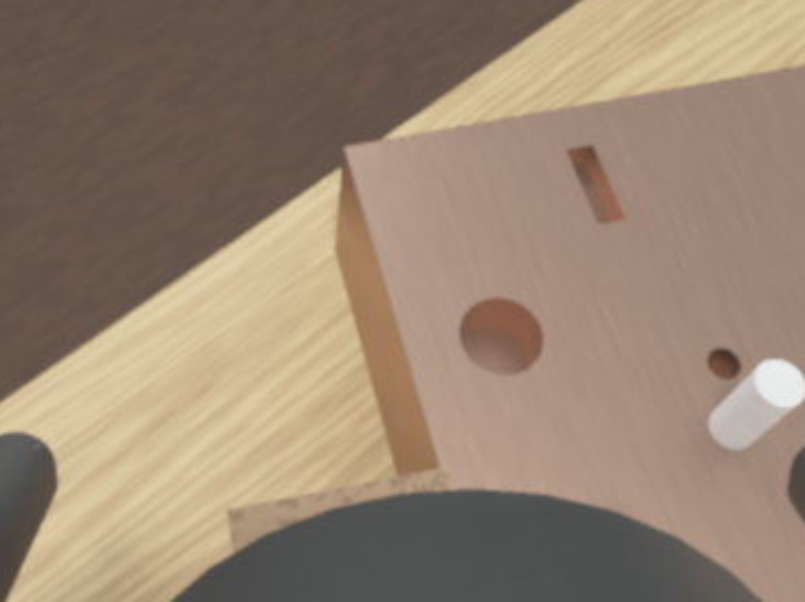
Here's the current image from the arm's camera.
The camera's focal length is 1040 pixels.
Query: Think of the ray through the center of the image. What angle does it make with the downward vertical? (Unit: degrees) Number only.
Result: 27
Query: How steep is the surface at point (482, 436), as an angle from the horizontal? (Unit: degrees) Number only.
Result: 0
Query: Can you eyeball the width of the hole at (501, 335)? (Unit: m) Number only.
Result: 0.025
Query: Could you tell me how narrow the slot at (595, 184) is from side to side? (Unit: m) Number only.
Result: 0.009
